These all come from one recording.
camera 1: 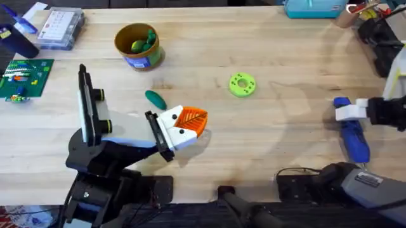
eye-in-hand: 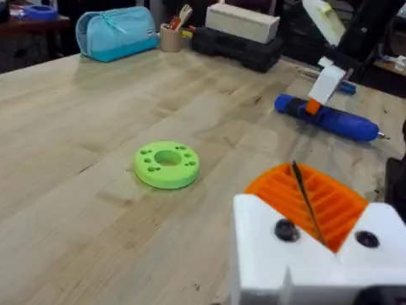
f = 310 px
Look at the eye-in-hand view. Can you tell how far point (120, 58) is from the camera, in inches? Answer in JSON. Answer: {"estimate_in": 28.9}
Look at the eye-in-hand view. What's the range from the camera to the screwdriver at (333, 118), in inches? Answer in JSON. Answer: {"estimate_in": 22.6}
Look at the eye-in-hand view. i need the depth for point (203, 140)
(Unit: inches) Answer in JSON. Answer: {"estimate_in": 19.8}
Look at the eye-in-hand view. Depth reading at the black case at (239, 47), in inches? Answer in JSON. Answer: {"estimate_in": 31.4}
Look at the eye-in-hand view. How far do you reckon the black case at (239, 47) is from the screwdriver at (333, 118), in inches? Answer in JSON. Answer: {"estimate_in": 13.5}
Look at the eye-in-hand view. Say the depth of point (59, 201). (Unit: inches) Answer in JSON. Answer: {"estimate_in": 14.2}
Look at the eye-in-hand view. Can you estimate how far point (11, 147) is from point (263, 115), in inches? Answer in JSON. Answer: {"estimate_in": 16.6}
